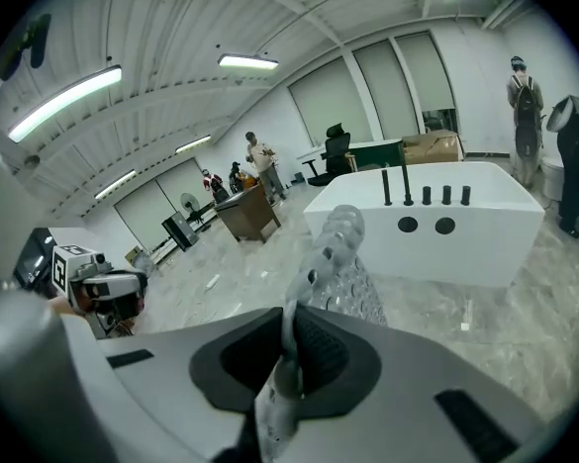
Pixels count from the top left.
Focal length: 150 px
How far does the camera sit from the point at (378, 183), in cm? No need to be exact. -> approx. 97 cm
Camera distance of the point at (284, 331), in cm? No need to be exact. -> approx. 10 cm
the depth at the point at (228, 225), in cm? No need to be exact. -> approx. 243 cm
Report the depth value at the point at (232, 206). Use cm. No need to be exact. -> approx. 200 cm
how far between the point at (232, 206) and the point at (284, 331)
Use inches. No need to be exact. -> approx. 83 in
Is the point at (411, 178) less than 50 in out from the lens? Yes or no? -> yes
